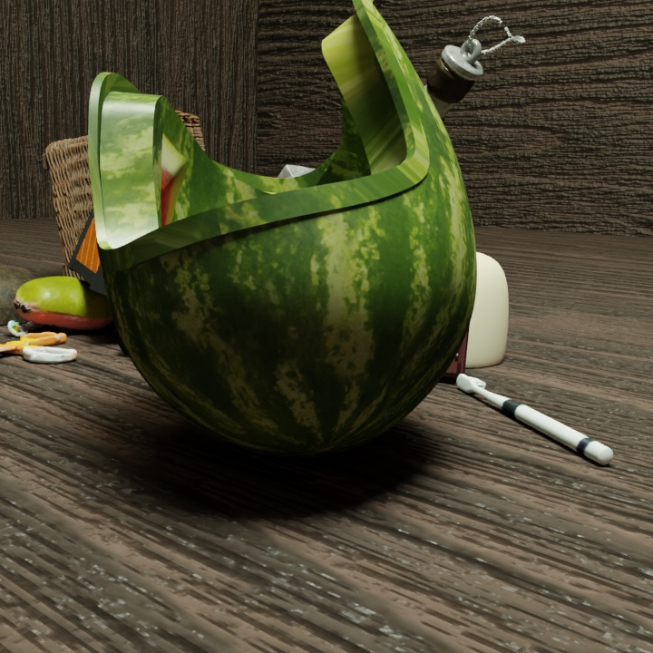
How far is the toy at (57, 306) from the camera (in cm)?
86.1
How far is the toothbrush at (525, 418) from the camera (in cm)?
57.5
